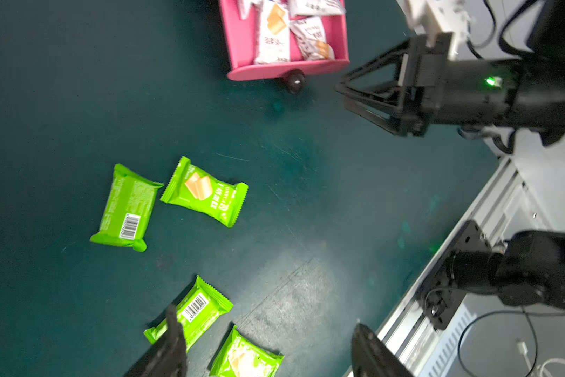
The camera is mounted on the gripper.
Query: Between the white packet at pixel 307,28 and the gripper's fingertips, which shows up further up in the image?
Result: the white packet at pixel 307,28
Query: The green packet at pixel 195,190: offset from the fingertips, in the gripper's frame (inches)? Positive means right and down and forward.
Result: (-3.4, 0.9, 7.4)
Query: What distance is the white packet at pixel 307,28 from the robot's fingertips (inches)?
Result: 13.4
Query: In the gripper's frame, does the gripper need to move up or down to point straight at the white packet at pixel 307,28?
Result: up
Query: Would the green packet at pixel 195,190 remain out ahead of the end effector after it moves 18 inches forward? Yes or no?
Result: no
